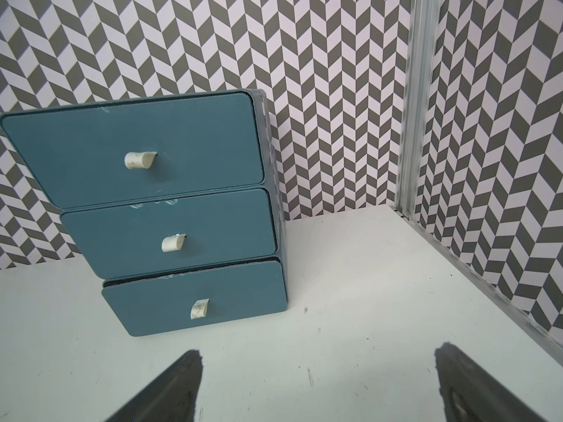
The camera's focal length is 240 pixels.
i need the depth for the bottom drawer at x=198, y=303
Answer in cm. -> About 26.0 cm from the camera.
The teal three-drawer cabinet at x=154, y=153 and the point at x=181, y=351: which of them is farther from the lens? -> The point at x=181, y=351 is further away.
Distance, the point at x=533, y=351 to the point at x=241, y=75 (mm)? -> Looks like 502 mm.
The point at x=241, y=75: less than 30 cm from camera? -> no
